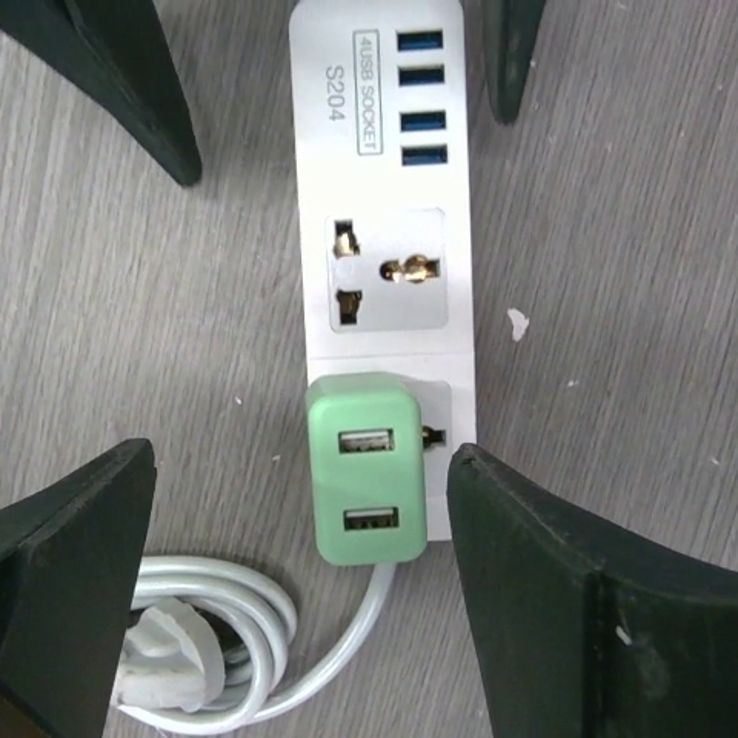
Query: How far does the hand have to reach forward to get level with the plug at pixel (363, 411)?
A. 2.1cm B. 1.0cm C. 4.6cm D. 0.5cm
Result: A
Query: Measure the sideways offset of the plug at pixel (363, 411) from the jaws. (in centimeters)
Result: 1.7cm right.
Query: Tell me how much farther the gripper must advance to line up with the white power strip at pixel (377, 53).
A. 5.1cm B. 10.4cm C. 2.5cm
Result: B
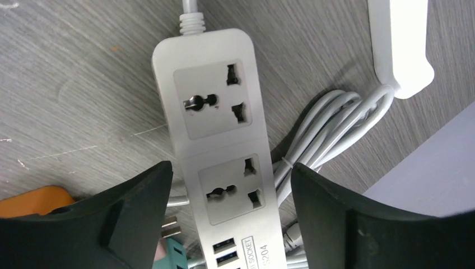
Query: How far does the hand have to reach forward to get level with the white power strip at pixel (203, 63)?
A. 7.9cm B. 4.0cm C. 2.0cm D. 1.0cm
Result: C
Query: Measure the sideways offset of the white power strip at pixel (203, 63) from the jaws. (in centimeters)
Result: 1.2cm left.
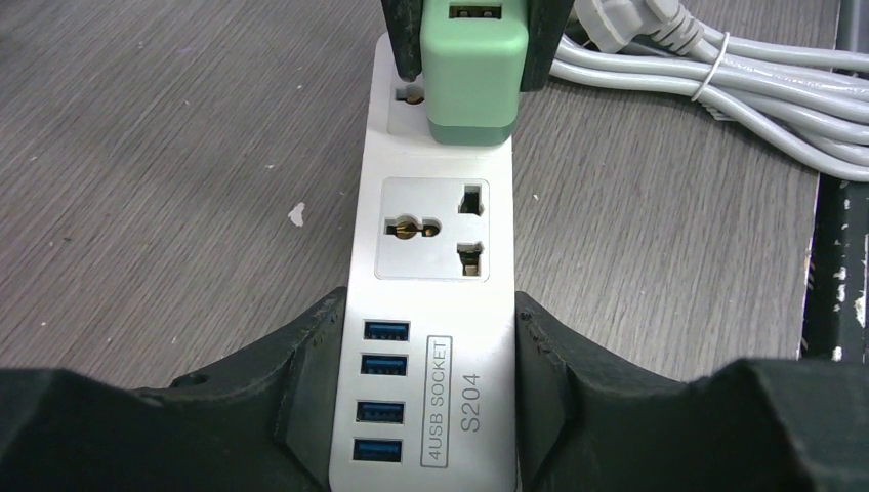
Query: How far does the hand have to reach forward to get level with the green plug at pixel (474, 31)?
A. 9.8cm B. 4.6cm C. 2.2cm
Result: C
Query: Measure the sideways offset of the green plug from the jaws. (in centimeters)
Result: 1.2cm right.
